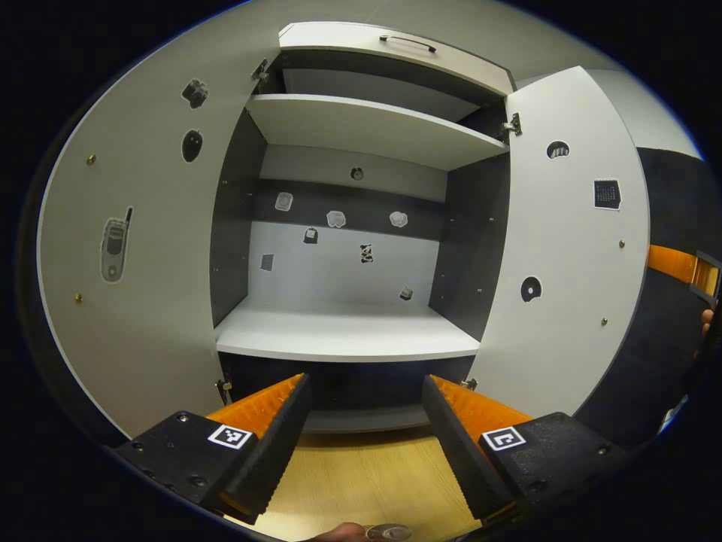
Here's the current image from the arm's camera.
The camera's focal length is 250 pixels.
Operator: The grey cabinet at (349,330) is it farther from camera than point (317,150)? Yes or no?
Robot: no
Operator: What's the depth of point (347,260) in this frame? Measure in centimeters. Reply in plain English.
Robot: In camera coordinates, point (347,260) has a depth of 59.5 cm.
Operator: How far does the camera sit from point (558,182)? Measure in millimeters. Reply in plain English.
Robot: Point (558,182) appears at a camera distance of 234 mm.
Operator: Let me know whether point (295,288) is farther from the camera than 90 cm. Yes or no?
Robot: no
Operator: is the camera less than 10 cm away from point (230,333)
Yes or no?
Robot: no
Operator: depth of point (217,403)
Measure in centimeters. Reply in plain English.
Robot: Point (217,403) lies at roughly 26.3 cm from the camera.
